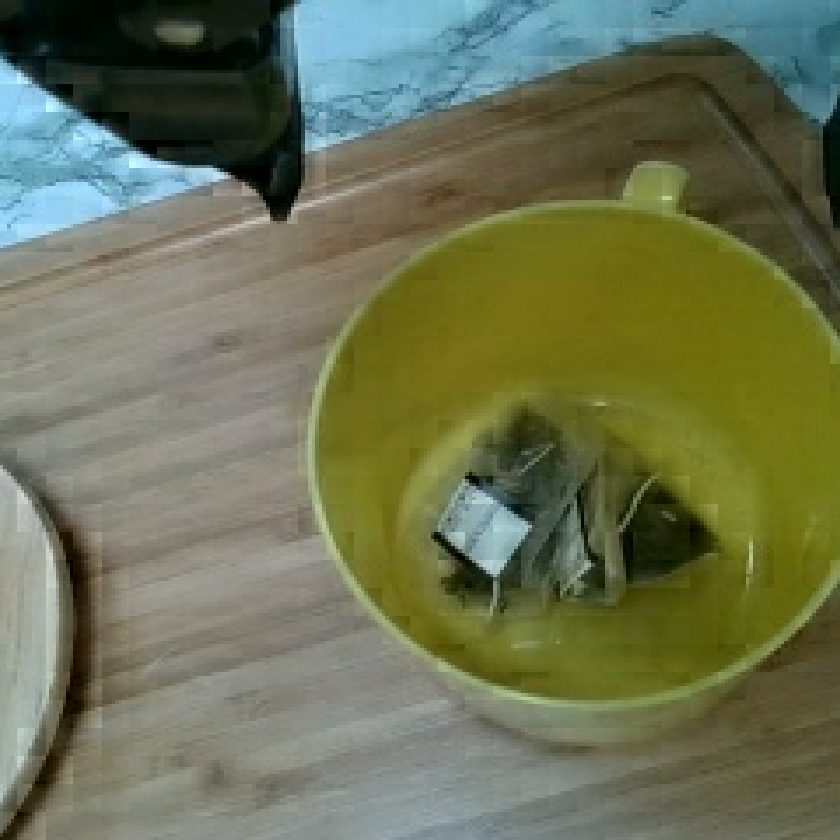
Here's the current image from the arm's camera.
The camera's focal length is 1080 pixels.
### the small paper tag at pixel column 481, row 530 how wide
~0.020 metres

